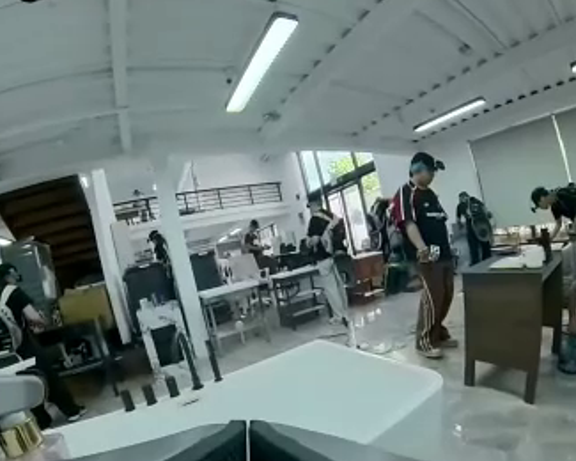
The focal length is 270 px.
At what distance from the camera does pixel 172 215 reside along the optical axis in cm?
296.6

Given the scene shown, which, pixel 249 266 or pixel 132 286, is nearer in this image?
pixel 132 286

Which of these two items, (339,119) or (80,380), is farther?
(339,119)

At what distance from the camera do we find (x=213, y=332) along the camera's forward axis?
2.916 m

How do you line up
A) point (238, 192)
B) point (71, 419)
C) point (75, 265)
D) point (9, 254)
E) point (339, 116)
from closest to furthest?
point (71, 419), point (9, 254), point (75, 265), point (339, 116), point (238, 192)

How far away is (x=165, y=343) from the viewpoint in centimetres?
231.9

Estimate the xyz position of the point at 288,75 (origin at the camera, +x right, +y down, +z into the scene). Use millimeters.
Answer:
(28, -1627, 2714)

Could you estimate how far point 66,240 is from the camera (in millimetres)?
2954

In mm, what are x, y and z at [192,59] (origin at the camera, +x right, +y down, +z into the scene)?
(-765, -1503, 2094)

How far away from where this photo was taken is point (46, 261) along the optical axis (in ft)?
8.306

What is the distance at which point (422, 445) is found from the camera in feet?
2.015

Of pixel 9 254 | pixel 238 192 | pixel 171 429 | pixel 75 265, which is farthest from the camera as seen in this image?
pixel 238 192

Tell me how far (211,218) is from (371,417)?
424.2 cm

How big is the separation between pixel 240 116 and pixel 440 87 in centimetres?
271.6

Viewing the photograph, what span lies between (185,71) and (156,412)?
259.9cm

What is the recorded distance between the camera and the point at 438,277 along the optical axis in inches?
76.58

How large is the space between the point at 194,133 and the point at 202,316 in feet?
7.511

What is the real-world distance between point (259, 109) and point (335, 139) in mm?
1605

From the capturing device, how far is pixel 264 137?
3696mm

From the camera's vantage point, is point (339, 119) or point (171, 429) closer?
point (171, 429)

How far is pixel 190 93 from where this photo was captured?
251.8 centimetres

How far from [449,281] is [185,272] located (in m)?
2.675

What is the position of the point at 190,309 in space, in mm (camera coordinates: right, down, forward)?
(-1136, 901, 2858)
